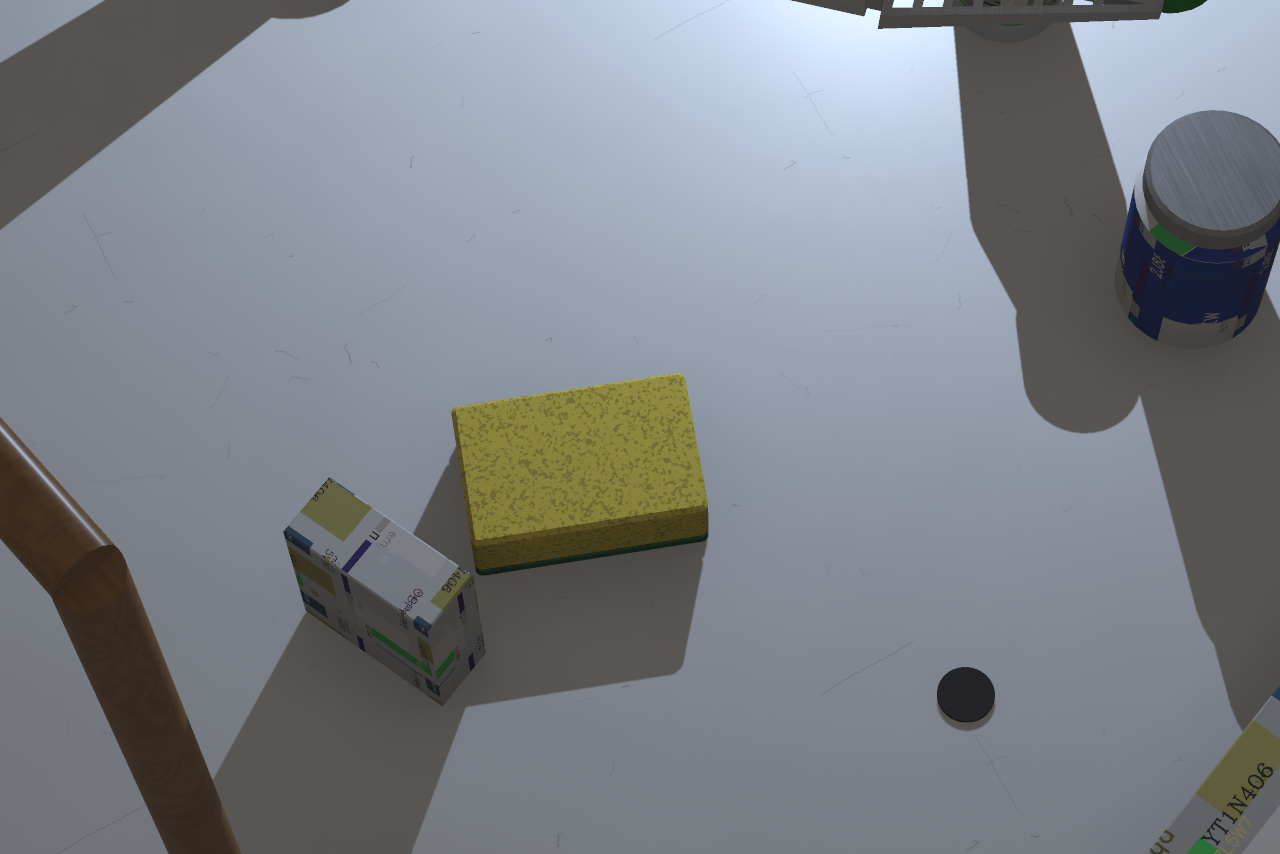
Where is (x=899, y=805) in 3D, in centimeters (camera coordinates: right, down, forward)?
(10.7, 15.7, 146.3)

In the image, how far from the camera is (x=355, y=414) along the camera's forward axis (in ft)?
5.06

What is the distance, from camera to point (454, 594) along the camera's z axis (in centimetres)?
141.2

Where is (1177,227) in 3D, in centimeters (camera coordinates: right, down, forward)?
(22.2, -8.2, 145.7)

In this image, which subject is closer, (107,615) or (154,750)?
(107,615)

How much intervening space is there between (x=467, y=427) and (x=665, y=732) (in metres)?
0.15

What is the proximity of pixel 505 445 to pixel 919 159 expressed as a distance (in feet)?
0.80

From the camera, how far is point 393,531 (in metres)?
1.42

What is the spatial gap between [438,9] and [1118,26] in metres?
0.31

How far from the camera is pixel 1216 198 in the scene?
1457 millimetres

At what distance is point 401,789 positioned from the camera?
1.47 m

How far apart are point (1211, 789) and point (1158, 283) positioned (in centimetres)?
22.1

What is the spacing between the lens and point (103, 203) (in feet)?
5.21

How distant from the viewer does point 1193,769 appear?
1467 mm

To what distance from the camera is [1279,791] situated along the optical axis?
1423 mm

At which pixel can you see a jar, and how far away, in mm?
[1201, 230], 1452 mm

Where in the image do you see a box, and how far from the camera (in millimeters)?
(386, 591), 1413 millimeters

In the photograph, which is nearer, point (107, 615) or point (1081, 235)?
point (107, 615)

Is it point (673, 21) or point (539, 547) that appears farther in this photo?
point (673, 21)
